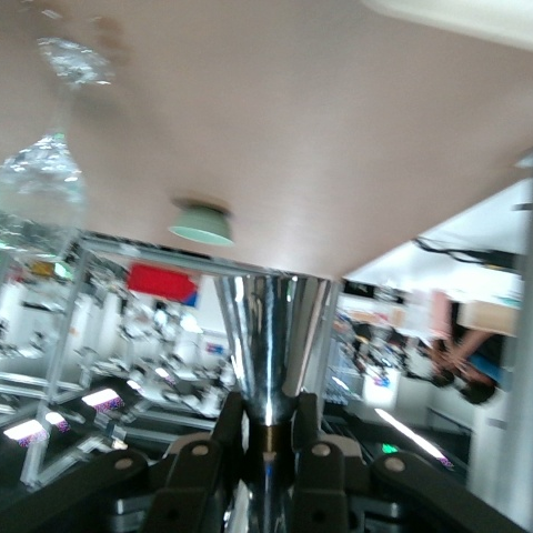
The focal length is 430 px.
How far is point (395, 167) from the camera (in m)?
0.533
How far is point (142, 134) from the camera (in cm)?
57.4
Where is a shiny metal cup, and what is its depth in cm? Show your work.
Pixel: (273, 313)
Opposite edges: (274, 275), (274, 424)
Apparent size = 424 − 275 = 149 px
Actual size ≈ 4.6 cm
Distance from the camera = focal length × actual size ÷ apparent size = 430 × 4.6 ÷ 149 = 13.3 cm
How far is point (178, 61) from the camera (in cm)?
39.0
